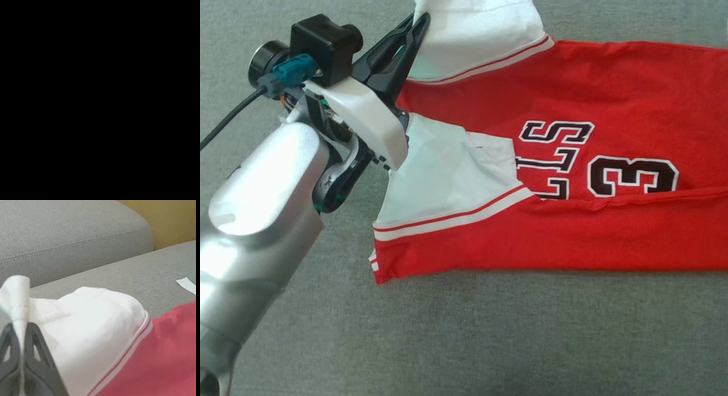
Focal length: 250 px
(1) Compute the depth difference, the spot at pixel x=109, y=230 minus the spot at pixel x=59, y=335. (Unit: inches) Use a full sentence.
Solution: How much farther the spot at pixel x=109, y=230 is than the spot at pixel x=59, y=335 from the camera: 18.9 inches.
(2) Is distance camera to the spot at pixel x=50, y=286 smaller than 8.2 inches? Yes or no?
Solution: no
(3) Depth reading at the spot at pixel x=14, y=243? (Unit: inches) Tell me briefly.
Solution: The spot at pixel x=14, y=243 sits 17.8 inches from the camera.
(4) Depth to the spot at pixel x=164, y=249, please. (Unit: inches) Use a full sentence.
Solution: The estimated depth of the spot at pixel x=164, y=249 from the camera is 21.3 inches.
